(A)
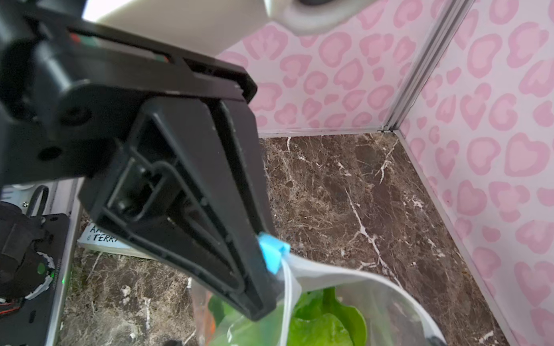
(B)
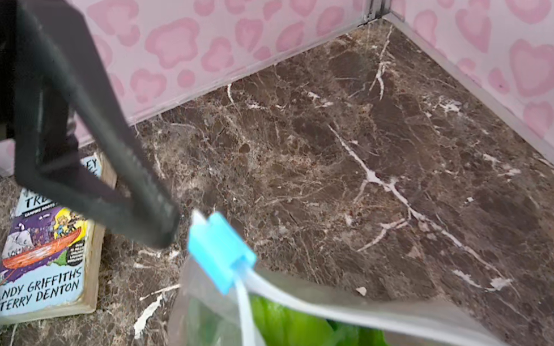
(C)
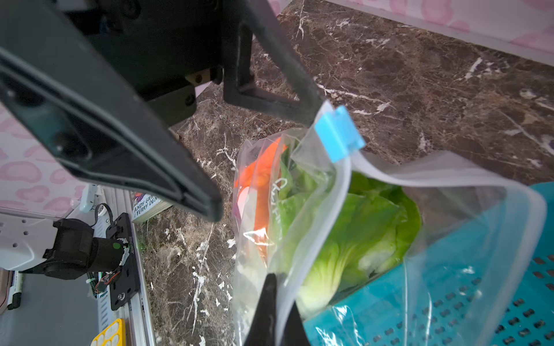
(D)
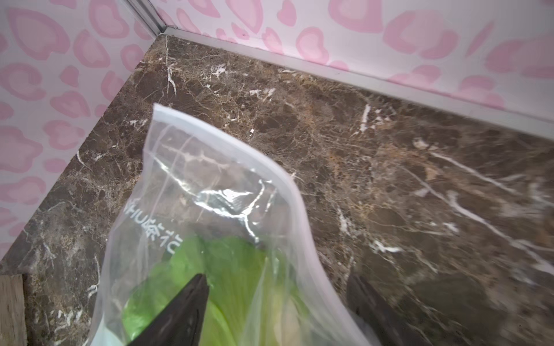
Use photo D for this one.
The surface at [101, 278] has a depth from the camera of 30 cm.
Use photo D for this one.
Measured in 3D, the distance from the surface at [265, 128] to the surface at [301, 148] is 7 cm.
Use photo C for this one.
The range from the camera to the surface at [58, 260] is 32 cm.
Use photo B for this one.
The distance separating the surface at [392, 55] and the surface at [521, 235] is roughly 31 cm.
